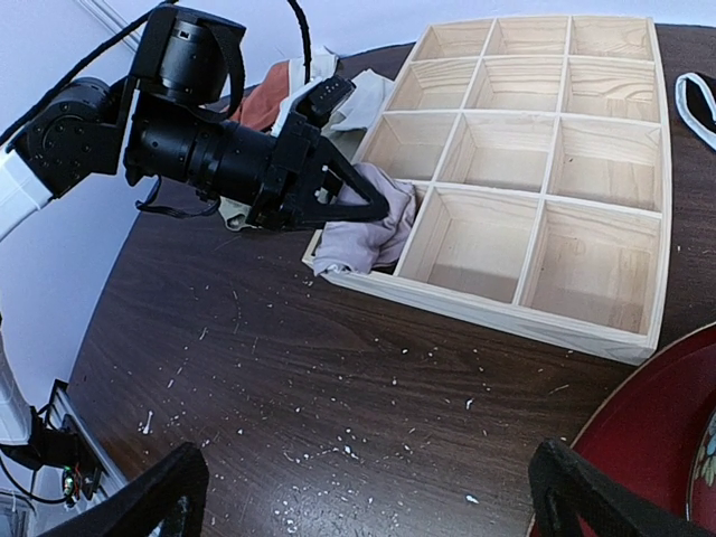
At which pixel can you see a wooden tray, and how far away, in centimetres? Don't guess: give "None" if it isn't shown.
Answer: [526, 324], 21.9 centimetres
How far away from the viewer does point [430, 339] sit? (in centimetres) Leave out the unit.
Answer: 28.3
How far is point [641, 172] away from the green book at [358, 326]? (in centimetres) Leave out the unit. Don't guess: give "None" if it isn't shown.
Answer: None
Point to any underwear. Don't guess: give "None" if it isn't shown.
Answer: [360, 233]
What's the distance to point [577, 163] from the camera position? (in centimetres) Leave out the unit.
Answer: 27.6
